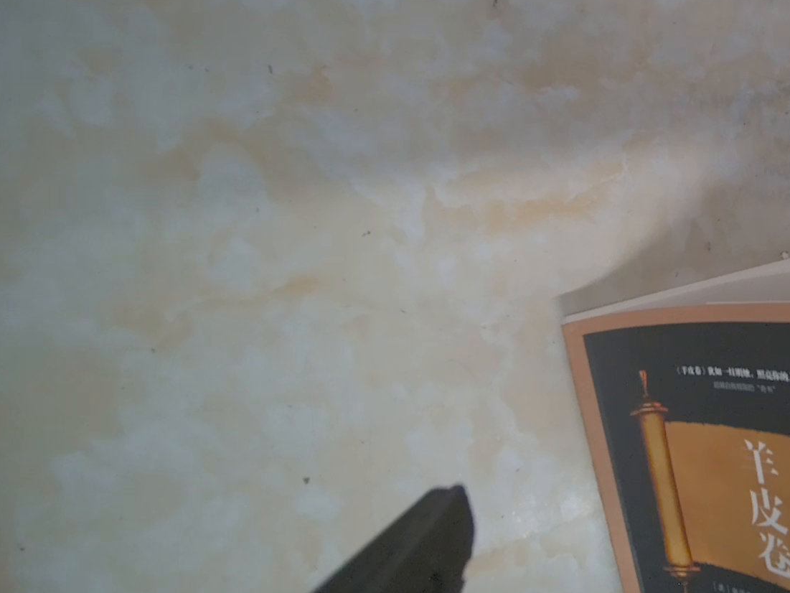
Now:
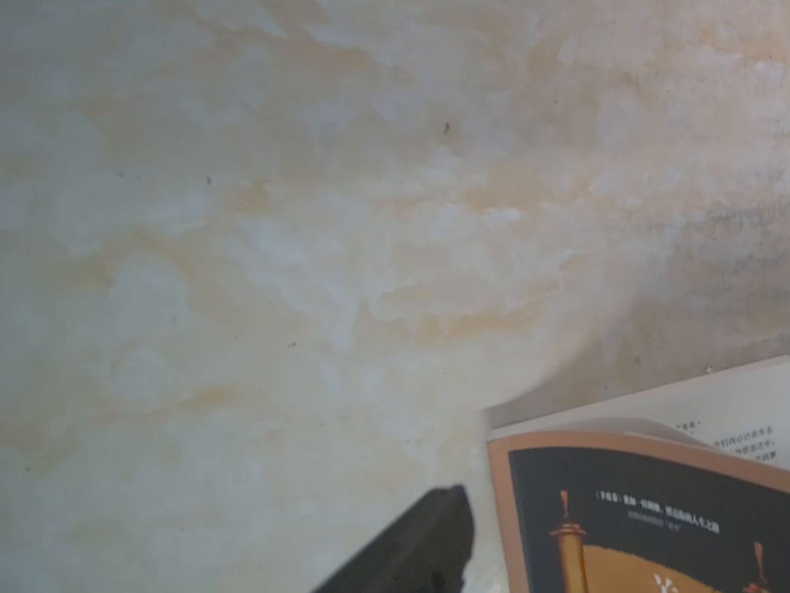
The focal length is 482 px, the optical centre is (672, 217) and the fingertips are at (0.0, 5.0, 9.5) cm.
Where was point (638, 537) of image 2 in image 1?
[725, 406]
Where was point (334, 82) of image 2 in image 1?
out of view
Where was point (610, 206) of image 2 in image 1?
[672, 80]
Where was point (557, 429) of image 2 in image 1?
[632, 310]
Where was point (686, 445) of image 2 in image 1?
[778, 302]
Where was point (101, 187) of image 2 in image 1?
[174, 80]
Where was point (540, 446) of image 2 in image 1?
[615, 327]
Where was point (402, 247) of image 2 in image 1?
[462, 131]
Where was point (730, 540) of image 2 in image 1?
out of view
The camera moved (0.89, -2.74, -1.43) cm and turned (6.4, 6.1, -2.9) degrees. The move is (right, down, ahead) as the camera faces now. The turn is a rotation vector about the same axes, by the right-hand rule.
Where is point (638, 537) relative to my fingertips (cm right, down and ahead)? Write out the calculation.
Same point in image 1: (725, 406)
Lens distortion: small, but non-square pixels can throw off triangulation
Estimated depth ≈ 17.7 cm
Right of the camera ≈ -1.3 cm
Down from the camera ≈ 11.0 cm
From the fingertips = (right, down, depth) - fingertips = (-1.3, 11.0, 17.7) - (0.0, 5.0, 9.5) = (-1.3, 6.0, 8.2) cm
If I closed now, would that point be between the fingertips? no
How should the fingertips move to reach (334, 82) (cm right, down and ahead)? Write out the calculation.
Same point in image 1: out of view, so can't triangulate
Estimated depth ≈ 19.7 cm
Right of the camera ≈ -13.9 cm
Down from the camera ≈ -5.2 cm
From the fingertips = (right, down, depth) - fingertips = (-13.9, -5.2, 19.7) - (0.0, 5.0, 9.5) = (-13.9, -10.2, 10.2) cm
If I closed now, would that point be between the fingertips? no
